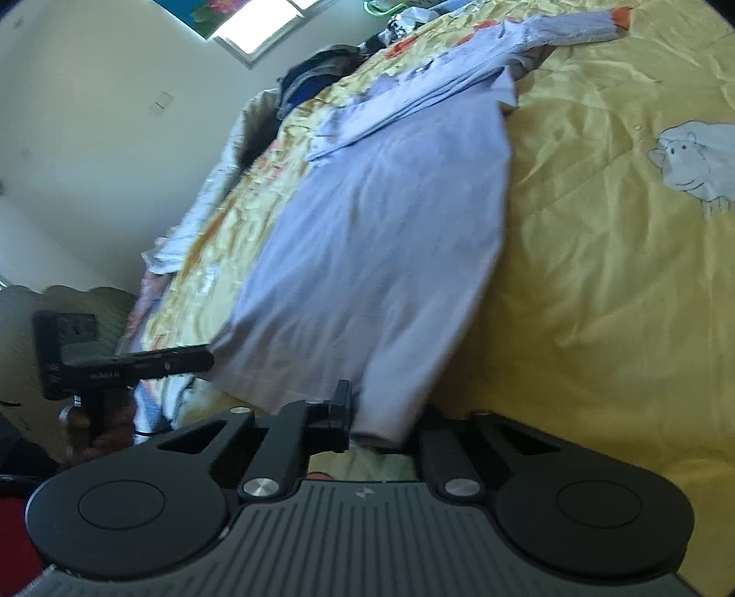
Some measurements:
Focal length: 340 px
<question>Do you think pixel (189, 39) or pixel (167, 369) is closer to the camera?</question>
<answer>pixel (167, 369)</answer>
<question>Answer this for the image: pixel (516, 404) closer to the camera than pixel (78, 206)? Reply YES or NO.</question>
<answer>YES</answer>
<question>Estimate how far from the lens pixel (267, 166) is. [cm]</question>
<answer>66.7 cm</answer>
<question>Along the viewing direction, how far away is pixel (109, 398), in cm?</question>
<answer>25.3 cm</answer>
